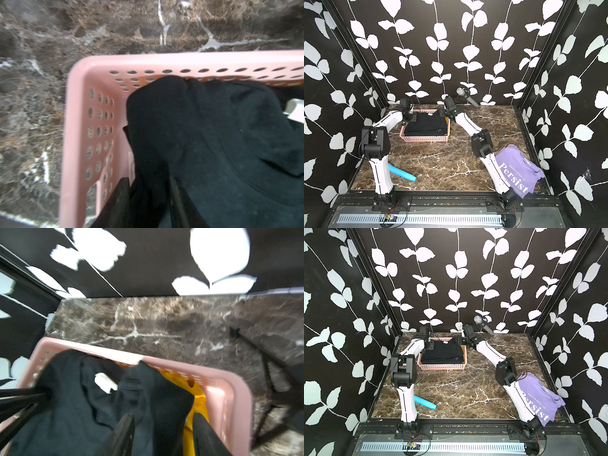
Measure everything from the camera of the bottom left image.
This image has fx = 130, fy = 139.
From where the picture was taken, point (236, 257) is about 6.8in away.
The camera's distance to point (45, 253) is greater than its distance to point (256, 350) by 5.9in.
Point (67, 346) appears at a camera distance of 9.2in.
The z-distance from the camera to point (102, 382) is 7.1in.
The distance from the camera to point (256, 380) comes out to 6.1in.
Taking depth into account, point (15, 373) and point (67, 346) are 13.7in apart.
